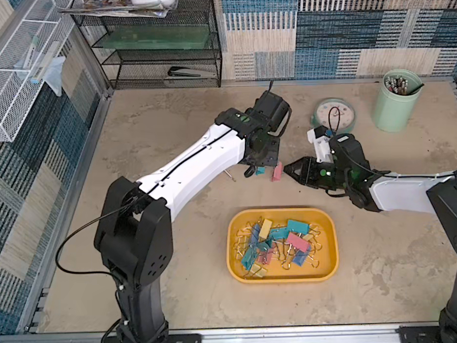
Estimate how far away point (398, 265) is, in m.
0.862
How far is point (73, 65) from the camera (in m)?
1.090
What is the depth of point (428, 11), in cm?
108.0
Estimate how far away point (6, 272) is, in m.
0.800
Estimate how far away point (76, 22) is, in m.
0.897
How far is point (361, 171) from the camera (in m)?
0.779
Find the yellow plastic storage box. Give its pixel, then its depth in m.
(264, 246), 0.837 m
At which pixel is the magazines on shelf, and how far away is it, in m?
(99, 5), 0.928 m
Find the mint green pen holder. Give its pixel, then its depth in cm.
(393, 112), 105.3 cm
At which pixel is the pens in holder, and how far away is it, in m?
(399, 85), 0.977 m
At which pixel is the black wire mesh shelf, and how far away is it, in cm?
(163, 31), 107.4 cm
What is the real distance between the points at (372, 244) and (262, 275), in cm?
27.4
